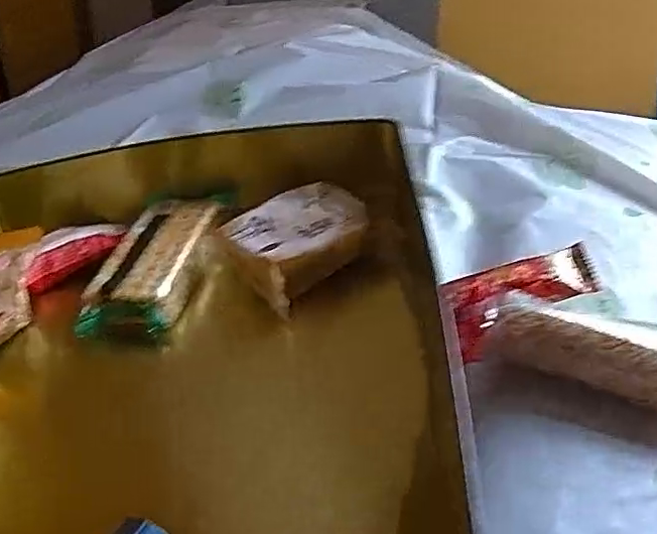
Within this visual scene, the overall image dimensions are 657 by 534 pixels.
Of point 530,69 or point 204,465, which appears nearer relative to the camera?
point 204,465

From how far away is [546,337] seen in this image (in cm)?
23.5

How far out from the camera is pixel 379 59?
53.7 centimetres

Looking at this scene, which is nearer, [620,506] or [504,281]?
[620,506]

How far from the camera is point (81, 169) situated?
36.0 centimetres

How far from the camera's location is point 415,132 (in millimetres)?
437

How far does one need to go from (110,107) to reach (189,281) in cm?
28.6

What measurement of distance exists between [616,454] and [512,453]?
0.136 feet

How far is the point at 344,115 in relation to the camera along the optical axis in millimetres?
464

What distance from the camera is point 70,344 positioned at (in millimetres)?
294

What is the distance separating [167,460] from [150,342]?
7.3 cm

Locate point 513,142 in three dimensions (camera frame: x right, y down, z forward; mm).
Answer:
(128, -90, 419)

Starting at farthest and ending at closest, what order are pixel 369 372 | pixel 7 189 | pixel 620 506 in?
pixel 7 189
pixel 369 372
pixel 620 506

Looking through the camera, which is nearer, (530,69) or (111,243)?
(111,243)

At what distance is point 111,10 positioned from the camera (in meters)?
1.379

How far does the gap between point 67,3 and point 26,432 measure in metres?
1.334

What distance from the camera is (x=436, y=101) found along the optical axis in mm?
468

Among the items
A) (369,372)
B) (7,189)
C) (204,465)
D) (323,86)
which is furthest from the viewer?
(323,86)

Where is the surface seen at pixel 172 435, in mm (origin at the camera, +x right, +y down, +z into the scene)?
(-65, 67, 241)

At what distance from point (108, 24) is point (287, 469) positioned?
146.6 centimetres

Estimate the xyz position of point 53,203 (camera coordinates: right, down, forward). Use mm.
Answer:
(-177, -45, 370)

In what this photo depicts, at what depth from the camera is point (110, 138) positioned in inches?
19.29

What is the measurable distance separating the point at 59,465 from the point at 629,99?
97.9 centimetres
